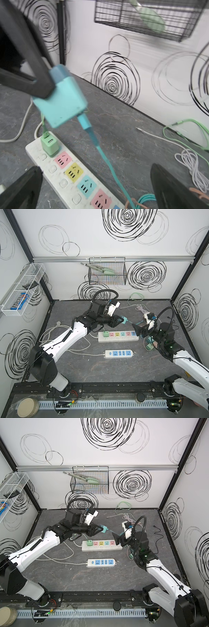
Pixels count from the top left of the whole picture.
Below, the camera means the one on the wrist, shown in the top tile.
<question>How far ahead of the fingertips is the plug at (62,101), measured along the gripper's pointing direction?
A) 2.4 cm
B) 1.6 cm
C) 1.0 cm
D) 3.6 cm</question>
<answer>D) 3.6 cm</answer>
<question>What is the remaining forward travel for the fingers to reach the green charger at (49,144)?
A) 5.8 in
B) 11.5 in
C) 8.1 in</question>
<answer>A) 5.8 in</answer>
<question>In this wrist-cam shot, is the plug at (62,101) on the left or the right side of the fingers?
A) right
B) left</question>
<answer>B) left</answer>
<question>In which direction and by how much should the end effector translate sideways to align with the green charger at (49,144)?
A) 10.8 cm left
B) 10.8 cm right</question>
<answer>A) 10.8 cm left</answer>
